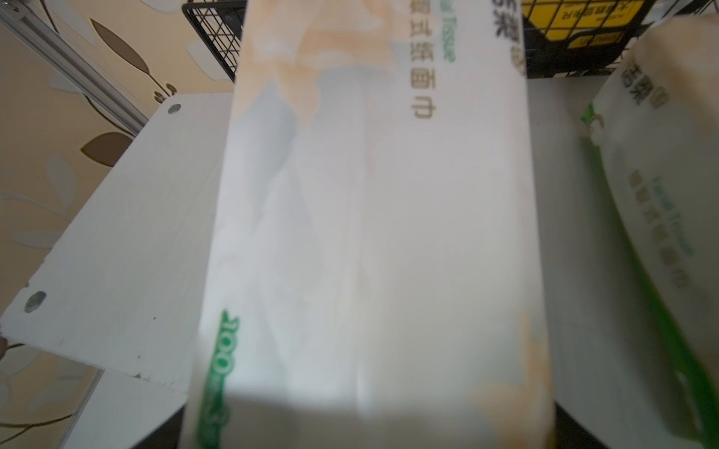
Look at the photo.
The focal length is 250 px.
Which is closer to the camera if you compare the spot at (436, 176) and the spot at (584, 351)? Use a full sentence. Checking the spot at (436, 176) against the spot at (584, 351), the one with less depth is the spot at (436, 176).
does the camera sit more than 0.03 metres from the spot at (316, 57) Yes.
what is distance of the spot at (141, 162) to the camera
Use a full sentence. The distance between the camera and the spot at (141, 162) comes out to 0.201 metres.
Which one is deeper in the image, the spot at (310, 138) or the spot at (153, 283)? Use a full sentence. Depth comparison of the spot at (153, 283) and the spot at (310, 138): the farther is the spot at (153, 283).
Estimate how far the spot at (584, 351) lies from the spot at (153, 283) in the physical scene. Use a full sentence. Measured in 3D, the distance from the spot at (153, 283) to the spot at (584, 351) is 0.217 metres.
Can you measure the spot at (590, 293) to the spot at (436, 176)? Use a full sentence. The actual distance between the spot at (590, 293) and the spot at (436, 176) is close to 0.100 metres.
